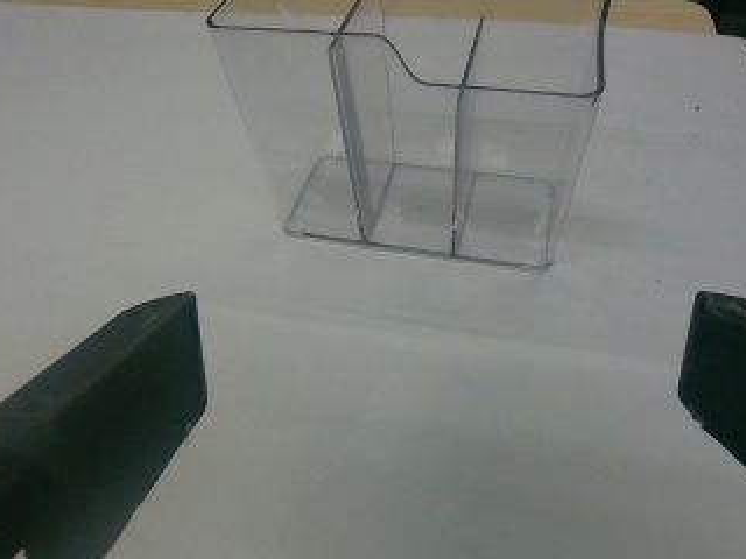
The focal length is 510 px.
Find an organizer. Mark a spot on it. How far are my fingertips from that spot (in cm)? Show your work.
Where the fingertips would meet: at (432, 317), depth ≈ 11.2 cm
Organizer: at (416, 101), depth ≈ 16.7 cm
Ahead = object depth − fingertip depth = 16.7 − 11.2 = 5.5 cm
Right of the fingertips ≈ -0.1 cm
Down from the fingertips ≈ -6.8 cm
Total distance = √(ahead² + right² + down²) = √(5.5² + (-0.1)² + (-6.8)²) = 8.7 cm
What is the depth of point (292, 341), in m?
0.206
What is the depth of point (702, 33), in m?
0.364
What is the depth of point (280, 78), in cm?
17.4
